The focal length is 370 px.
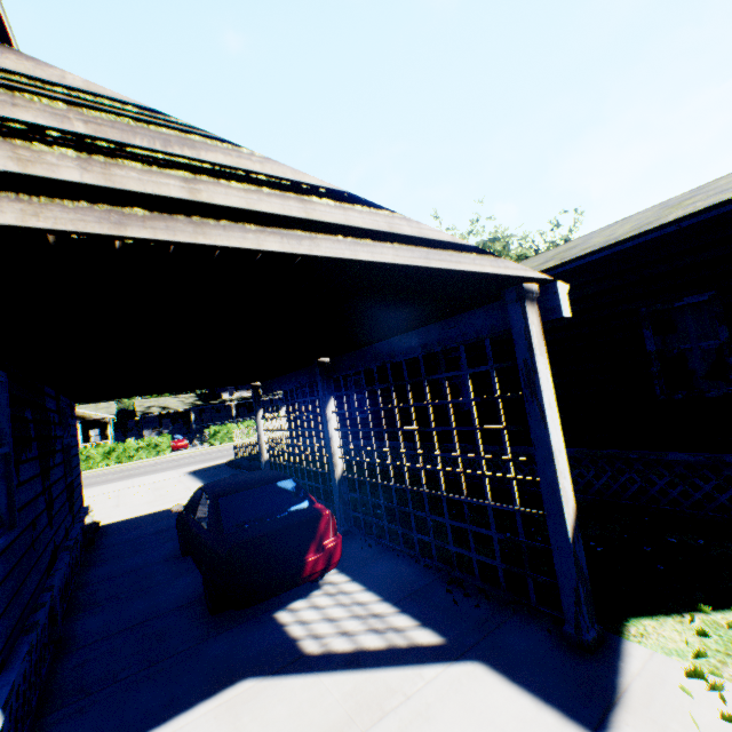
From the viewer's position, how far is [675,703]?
292 centimetres

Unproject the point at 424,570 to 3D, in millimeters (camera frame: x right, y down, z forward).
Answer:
(907, 3142, 5633)

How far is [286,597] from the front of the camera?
545 cm

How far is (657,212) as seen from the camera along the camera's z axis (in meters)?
7.45

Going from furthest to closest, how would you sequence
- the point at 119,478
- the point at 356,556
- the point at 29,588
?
the point at 119,478
the point at 356,556
the point at 29,588

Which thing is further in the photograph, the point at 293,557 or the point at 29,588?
the point at 293,557

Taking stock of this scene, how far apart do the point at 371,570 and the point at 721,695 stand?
4.11 meters

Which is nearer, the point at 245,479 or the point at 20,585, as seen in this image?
the point at 20,585

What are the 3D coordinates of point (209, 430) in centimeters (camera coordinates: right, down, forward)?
(-1504, 622, 3525)

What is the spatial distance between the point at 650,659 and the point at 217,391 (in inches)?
2262

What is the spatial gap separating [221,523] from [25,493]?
7.48 feet

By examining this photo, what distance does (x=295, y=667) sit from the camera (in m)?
3.97

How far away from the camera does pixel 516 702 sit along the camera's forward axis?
3.14m

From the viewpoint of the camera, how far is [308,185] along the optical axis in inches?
93.3

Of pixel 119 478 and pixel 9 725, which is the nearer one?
pixel 9 725

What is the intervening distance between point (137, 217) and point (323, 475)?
12.9m

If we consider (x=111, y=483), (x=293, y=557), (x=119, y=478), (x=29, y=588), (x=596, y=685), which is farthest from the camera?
(x=119, y=478)

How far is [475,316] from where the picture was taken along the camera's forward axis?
4848mm

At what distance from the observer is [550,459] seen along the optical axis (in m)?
3.73

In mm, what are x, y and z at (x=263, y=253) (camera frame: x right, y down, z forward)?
(-596, -656, 2131)

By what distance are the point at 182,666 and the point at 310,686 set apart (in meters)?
1.72

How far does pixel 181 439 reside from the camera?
3725cm

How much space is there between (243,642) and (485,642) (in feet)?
9.56
